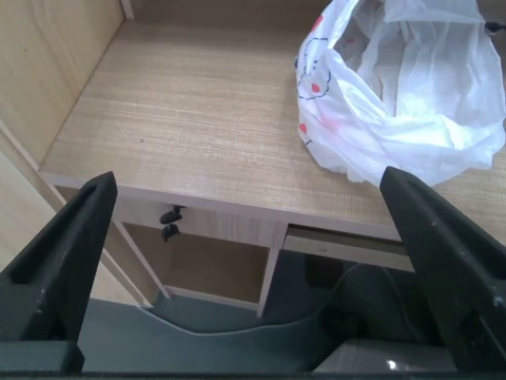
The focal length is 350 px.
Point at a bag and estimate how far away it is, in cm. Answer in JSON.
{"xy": [401, 95], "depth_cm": 46.2}
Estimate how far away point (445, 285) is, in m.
0.09
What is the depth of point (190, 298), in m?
1.06
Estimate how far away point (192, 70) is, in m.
0.52
